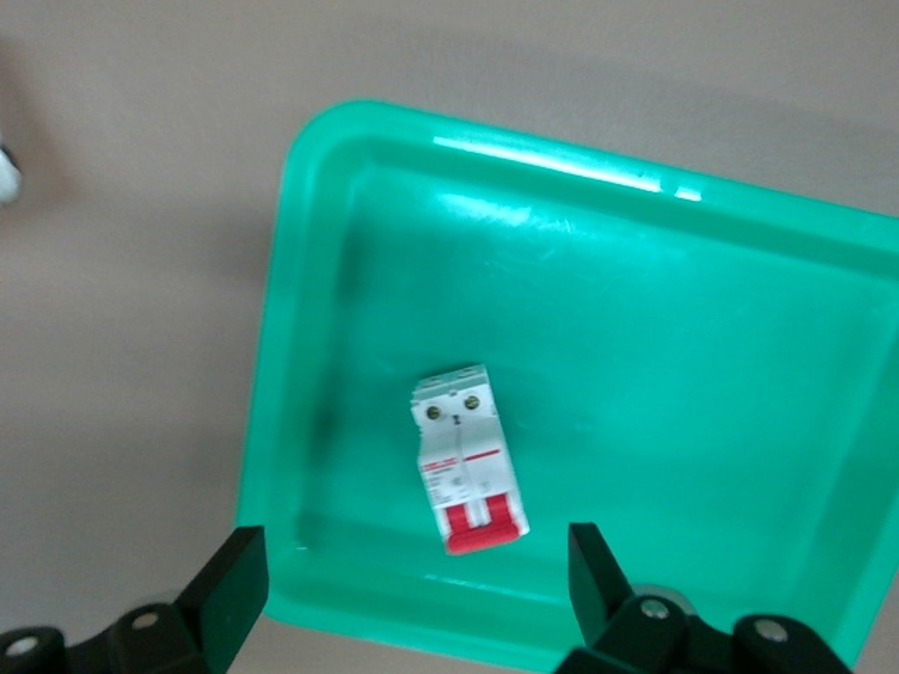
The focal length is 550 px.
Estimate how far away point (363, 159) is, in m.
0.249
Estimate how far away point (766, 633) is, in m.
0.095
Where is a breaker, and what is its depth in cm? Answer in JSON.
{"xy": [467, 461], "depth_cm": 22.5}
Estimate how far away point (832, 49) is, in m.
0.244
